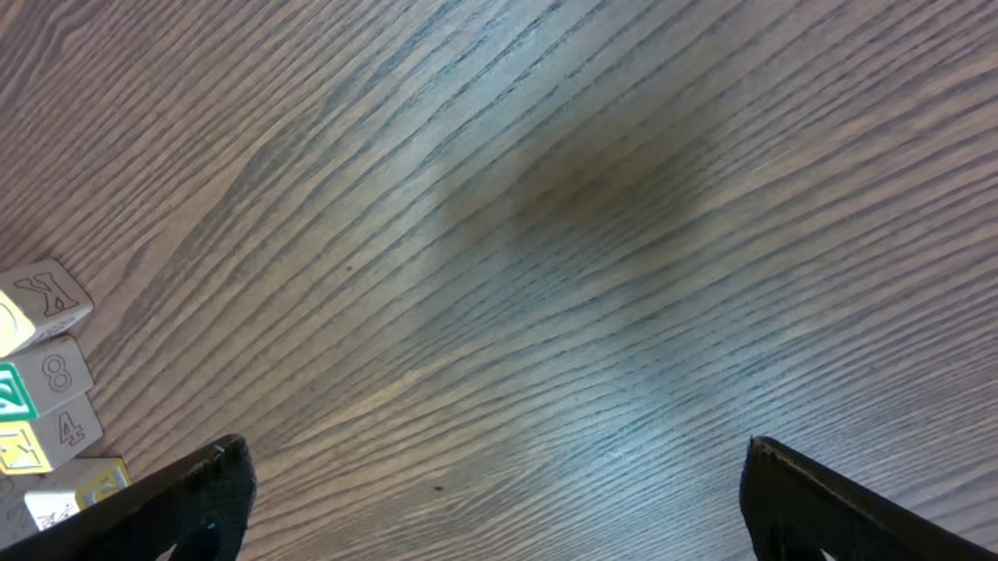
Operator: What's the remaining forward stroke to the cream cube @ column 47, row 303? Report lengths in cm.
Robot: 13.3
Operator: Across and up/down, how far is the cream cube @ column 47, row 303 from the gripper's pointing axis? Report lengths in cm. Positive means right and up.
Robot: -20.8, -3.6
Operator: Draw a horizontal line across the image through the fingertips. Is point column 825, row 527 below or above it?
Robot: below
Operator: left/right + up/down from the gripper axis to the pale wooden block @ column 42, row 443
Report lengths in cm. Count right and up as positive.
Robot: -22.3, -10.5
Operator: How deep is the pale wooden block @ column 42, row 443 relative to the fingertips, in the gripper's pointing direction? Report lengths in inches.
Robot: 4.6
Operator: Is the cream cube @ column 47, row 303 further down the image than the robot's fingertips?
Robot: no
